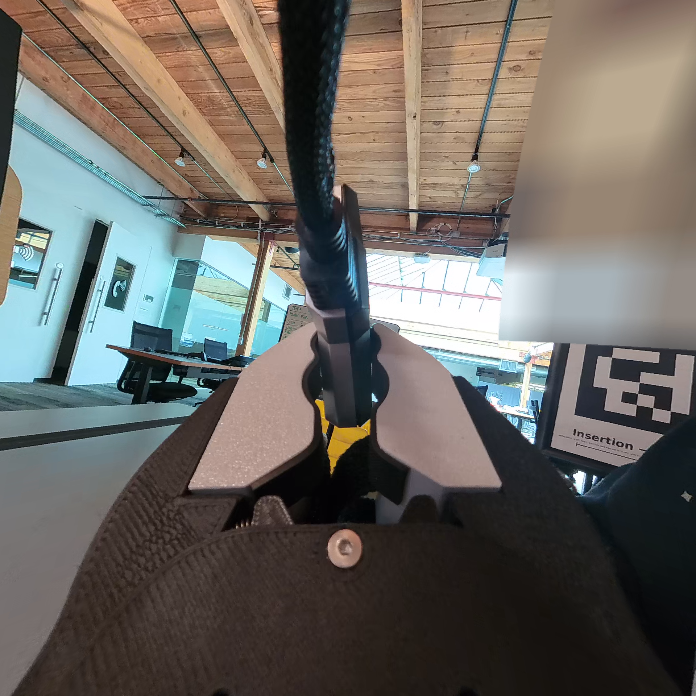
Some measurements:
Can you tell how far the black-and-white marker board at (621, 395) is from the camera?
Approximately 48.4 cm
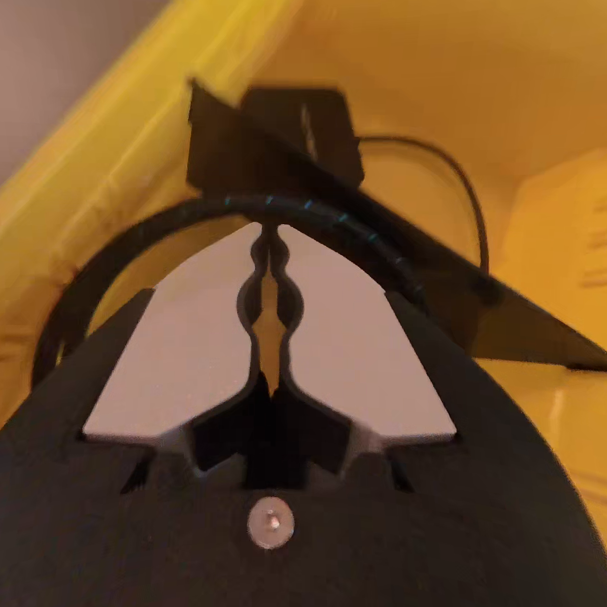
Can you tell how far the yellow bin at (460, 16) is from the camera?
Approximately 18.8 cm
